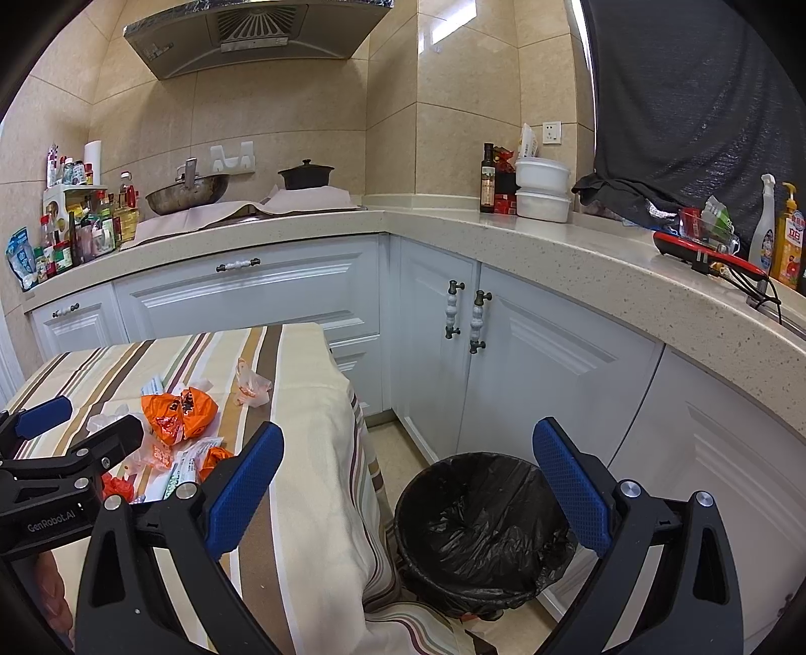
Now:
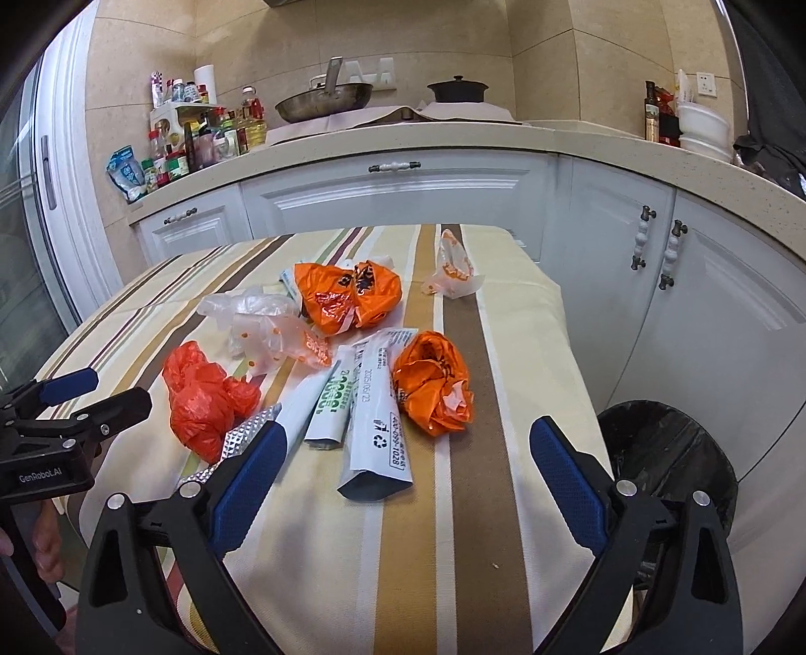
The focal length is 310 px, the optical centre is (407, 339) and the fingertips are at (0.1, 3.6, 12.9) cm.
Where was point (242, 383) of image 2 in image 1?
[122, 481]
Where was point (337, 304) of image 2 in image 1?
[170, 424]
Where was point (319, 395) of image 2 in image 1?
[166, 488]
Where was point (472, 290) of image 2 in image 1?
[265, 401]
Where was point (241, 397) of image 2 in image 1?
[123, 492]
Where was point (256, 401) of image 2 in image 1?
[132, 493]
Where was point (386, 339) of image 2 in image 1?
[197, 450]
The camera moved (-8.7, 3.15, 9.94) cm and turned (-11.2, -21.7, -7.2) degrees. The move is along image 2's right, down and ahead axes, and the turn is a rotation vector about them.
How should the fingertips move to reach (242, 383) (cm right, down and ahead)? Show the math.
Match in image 1: (122, 481)
Lens distortion: too large to triangulate
Depth ≈ 17.4 cm
Right of the camera ≈ -10.4 cm
Down from the camera ≈ 2.8 cm
Offset = (right, down, depth) - fingertips = (-10.4, 2.8, 17.4) - (0.1, 3.6, 12.9) = (-10.5, -0.8, 4.5) cm
Between the fingers? no
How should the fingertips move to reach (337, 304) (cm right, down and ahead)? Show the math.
Match in image 1: (170, 424)
Lens distortion: too large to triangulate
Depth ≈ 21.5 cm
Right of the camera ≈ -5.0 cm
Down from the camera ≈ -2.5 cm
Offset = (right, down, depth) - fingertips = (-5.0, -2.5, 21.5) - (0.1, 3.6, 12.9) = (-5.1, -6.1, 8.6) cm
Between the fingers? no
